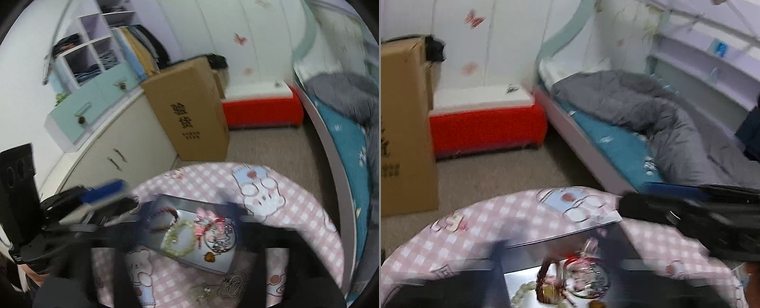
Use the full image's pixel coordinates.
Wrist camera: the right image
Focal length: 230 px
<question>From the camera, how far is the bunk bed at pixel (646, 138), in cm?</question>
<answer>123.8 cm</answer>
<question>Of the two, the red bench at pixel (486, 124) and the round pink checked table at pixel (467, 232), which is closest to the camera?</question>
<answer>The round pink checked table</answer>
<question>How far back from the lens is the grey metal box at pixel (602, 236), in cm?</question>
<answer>25.8 cm</answer>
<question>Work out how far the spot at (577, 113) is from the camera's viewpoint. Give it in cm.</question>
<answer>130.1 cm</answer>
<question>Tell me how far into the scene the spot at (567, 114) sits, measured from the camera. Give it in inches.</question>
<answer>51.5 in</answer>
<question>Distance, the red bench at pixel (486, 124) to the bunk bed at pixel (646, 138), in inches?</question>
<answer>37.2 in</answer>
